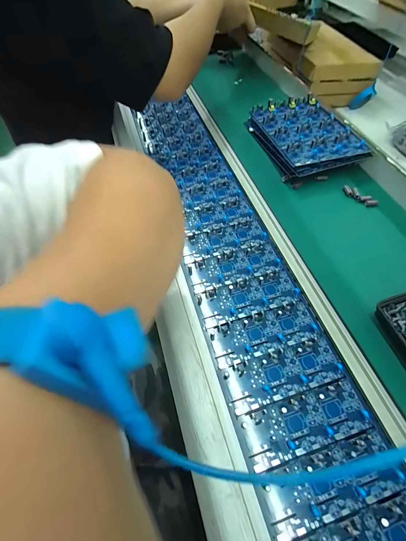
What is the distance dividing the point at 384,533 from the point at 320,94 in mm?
889

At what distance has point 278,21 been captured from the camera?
1.762ft

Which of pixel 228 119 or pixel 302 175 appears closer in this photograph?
pixel 302 175

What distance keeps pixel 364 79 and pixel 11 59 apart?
2.841 feet

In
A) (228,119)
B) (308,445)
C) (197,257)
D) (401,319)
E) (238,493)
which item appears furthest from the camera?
(228,119)

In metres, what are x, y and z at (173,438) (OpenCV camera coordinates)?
(-0.042, 0.242, 0.377)

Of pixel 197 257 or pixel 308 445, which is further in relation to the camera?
pixel 197 257

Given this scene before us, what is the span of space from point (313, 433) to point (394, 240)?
0.295m

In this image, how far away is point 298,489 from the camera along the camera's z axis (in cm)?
23.9

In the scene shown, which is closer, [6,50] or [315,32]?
[6,50]

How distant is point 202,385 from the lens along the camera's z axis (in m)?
0.277

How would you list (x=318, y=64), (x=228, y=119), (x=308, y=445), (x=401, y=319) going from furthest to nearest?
1. (x=318, y=64)
2. (x=228, y=119)
3. (x=401, y=319)
4. (x=308, y=445)

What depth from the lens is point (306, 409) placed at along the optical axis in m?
0.273

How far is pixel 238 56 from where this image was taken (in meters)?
0.703

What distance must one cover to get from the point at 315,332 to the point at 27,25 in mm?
735

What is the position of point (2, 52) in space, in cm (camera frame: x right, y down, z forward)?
(-42.5, -46.1, 55.5)

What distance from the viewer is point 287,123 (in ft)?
1.544

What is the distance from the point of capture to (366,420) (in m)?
0.266

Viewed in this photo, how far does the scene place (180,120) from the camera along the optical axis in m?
0.567

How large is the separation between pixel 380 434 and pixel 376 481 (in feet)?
0.131

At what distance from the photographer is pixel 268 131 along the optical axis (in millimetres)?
467

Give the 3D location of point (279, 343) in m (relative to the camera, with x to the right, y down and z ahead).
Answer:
(0.090, 0.086, 0.309)

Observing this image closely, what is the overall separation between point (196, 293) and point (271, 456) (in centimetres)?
19.1
